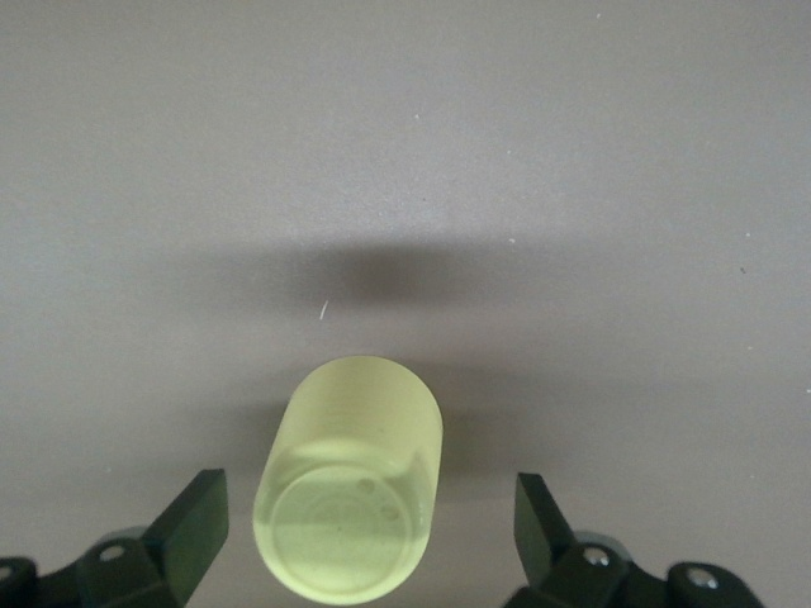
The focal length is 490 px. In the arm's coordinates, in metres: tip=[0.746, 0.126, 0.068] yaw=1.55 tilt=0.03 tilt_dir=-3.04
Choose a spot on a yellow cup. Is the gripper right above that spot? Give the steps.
Yellow cup: at (352, 494)
Spot straight below the gripper: (376, 484)
Gap right in the picture ≈ -0.006 m
Gap up in the picture ≈ 0.005 m (measured parallel to the ground, though from here the point appears below the landing spot)
Picture right, in the arm's axes = (cos(yaw), sin(yaw)) = (cos(1.55), sin(1.55)) = (0.021, 1.000)
Picture up, in the arm's axes = (-sin(yaw), cos(yaw)) = (-1.000, 0.021)
Move = gap right × picture right + gap up × picture up = -0.006 × (0.021, 1.000) + 0.005 × (-1.000, 0.021) = (-0.005, -0.006) m
Target = tip + move = (0.746, 0.126) + (-0.005, -0.006) = (0.741, 0.120) m
Length of the move = √((-0.005)² + (-0.006)²) = 0.008 m
Lined up (within 0.02 m)? 0.008 < 0.02, so yes
